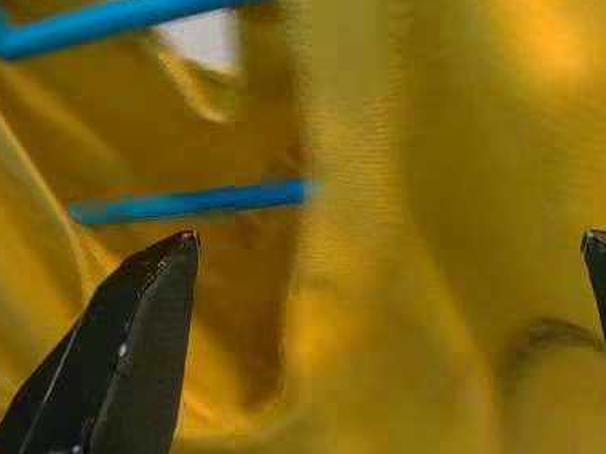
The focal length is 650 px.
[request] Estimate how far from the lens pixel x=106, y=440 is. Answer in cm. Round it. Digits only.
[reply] 8
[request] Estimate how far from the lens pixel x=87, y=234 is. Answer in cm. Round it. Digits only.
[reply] 17
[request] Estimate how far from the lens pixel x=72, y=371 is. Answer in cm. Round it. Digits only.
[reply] 8
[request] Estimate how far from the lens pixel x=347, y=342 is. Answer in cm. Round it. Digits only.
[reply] 15
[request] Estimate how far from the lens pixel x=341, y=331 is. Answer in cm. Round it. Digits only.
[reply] 14
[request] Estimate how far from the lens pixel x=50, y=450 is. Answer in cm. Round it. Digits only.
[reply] 7
